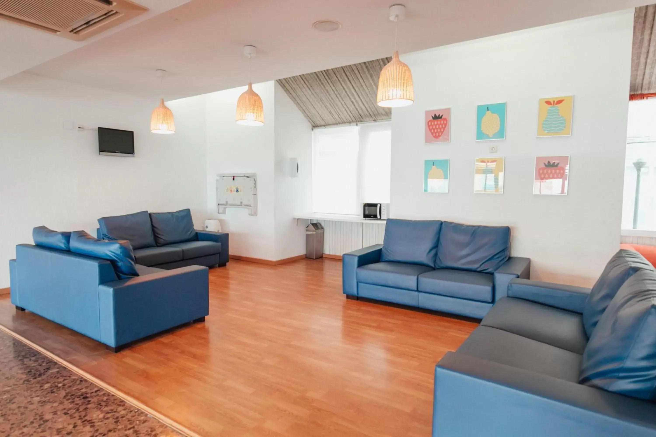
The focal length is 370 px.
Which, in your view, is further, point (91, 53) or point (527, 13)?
point (91, 53)

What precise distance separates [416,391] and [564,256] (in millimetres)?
2603

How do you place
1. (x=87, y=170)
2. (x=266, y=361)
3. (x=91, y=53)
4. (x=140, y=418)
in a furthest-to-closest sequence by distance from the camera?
(x=87, y=170)
(x=91, y=53)
(x=266, y=361)
(x=140, y=418)

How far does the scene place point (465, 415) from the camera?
1520 mm

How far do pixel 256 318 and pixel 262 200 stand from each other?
2.92 metres

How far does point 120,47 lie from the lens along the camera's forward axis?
11.7 feet

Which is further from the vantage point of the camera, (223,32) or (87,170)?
(87,170)

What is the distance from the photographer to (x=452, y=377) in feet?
5.05

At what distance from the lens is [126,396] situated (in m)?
2.31

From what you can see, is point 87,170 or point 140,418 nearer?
point 140,418

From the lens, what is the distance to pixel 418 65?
15.2ft

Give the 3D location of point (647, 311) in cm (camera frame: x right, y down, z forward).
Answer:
(116, 34, 135)

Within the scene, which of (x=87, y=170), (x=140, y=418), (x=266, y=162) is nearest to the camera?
(x=140, y=418)

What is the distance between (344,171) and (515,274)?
370 cm

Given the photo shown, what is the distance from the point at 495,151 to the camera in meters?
4.24

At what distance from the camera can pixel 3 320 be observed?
3592 millimetres

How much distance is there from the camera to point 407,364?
276 cm

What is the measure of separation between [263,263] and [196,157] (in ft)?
7.56

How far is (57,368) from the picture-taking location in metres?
2.67

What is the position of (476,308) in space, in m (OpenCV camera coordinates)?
(1.43, 0.87, 3.57)

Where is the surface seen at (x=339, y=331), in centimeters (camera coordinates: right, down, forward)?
(10, 103, 340)

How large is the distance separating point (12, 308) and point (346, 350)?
3613 millimetres

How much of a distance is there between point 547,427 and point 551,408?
0.25 ft
